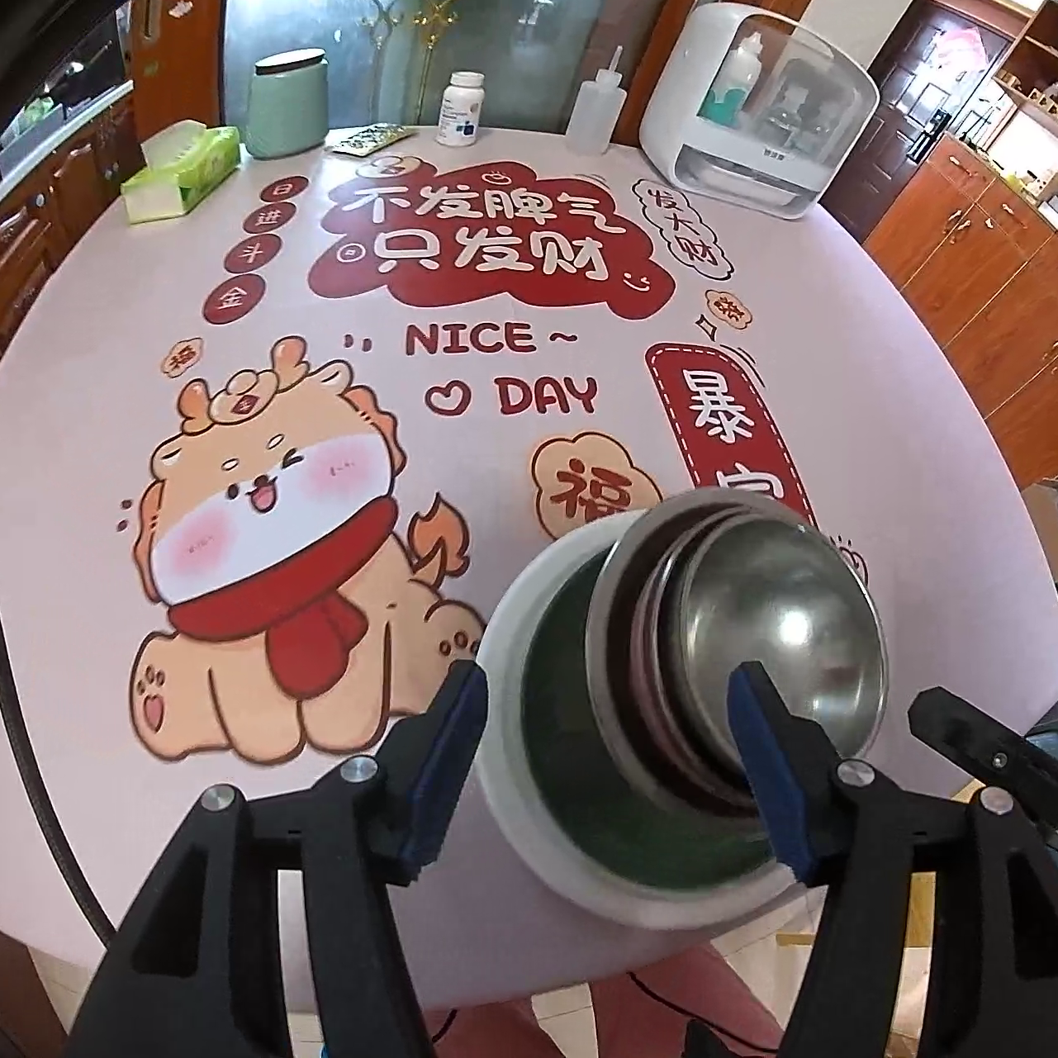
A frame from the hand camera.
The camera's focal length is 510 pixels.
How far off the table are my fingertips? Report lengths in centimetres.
12.5 centimeters

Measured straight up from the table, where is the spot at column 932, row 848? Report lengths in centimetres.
19.4 centimeters

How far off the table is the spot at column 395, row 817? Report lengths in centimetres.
16.2 centimeters

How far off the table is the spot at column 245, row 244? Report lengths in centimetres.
0.0 centimeters

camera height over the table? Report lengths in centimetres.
25.3 centimeters

